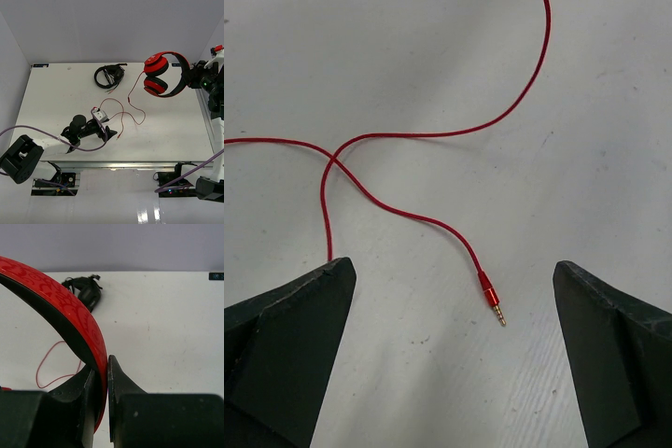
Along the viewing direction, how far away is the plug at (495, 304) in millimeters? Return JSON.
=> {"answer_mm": 244}
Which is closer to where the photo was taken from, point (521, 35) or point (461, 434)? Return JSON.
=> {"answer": "point (461, 434)"}
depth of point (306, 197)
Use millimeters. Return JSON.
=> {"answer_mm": 277}
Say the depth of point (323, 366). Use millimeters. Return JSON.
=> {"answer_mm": 124}
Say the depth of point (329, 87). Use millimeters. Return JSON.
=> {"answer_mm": 332}
